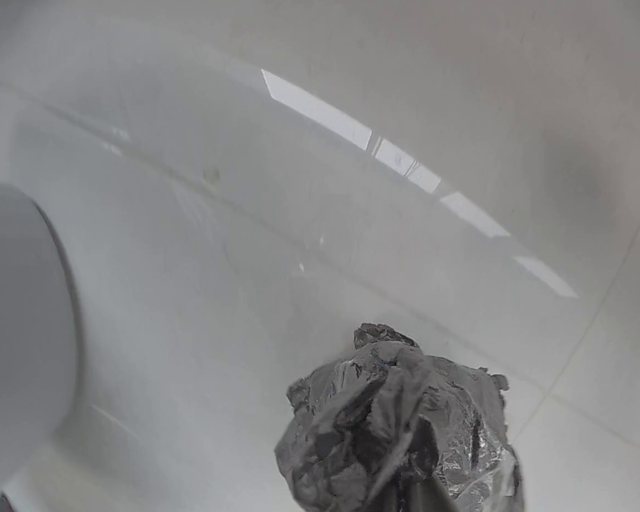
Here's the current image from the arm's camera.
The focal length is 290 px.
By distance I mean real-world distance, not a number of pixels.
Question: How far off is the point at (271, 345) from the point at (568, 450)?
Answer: roughly 11.0 inches

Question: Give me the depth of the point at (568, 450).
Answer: roughly 6.1 inches

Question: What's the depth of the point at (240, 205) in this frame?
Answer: roughly 6.2 inches

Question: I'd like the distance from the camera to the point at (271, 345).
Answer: roughly 6.4 inches

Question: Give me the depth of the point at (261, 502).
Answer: roughly 6.6 inches

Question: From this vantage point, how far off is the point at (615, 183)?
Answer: roughly 5.6 inches

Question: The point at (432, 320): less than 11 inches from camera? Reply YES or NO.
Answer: YES

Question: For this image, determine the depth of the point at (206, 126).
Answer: roughly 6.2 inches

